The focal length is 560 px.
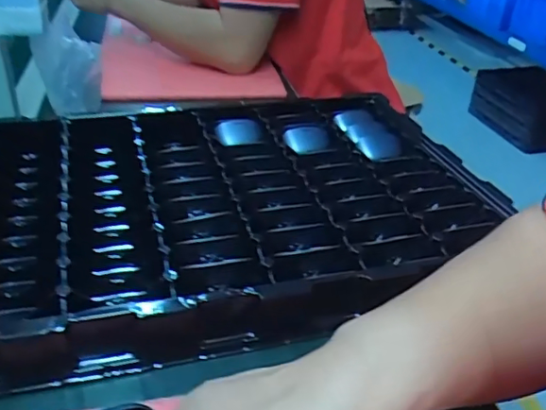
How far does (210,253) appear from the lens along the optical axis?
432 millimetres

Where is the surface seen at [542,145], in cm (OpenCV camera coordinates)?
(121.1, -26.5, 250.8)

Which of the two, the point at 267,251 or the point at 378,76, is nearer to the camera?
the point at 267,251

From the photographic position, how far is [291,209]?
0.48 m

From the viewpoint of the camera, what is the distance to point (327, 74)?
95.8 cm

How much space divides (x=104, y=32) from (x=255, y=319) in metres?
0.74

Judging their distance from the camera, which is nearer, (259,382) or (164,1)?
(259,382)

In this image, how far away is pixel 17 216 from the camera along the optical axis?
488 mm

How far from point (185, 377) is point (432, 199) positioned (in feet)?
0.90

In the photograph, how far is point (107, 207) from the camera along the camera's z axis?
0.51m

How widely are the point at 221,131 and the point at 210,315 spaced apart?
0.945 feet

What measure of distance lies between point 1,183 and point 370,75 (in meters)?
0.69

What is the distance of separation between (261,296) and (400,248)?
0.13 m

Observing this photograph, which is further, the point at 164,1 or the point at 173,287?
the point at 164,1

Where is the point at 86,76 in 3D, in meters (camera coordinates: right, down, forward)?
(-0.229, -0.157, 0.684)

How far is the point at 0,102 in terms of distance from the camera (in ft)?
1.97

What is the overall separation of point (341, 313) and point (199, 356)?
4.11 inches

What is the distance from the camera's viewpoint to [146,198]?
48.7 cm

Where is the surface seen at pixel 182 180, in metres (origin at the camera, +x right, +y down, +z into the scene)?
(-0.081, -0.022, 0.501)

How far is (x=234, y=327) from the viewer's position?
0.38m

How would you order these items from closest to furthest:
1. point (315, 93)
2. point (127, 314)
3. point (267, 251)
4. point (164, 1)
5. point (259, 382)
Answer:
1. point (259, 382)
2. point (127, 314)
3. point (267, 251)
4. point (164, 1)
5. point (315, 93)

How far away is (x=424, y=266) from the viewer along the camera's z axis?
40.5 centimetres

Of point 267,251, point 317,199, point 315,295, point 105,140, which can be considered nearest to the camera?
point 315,295
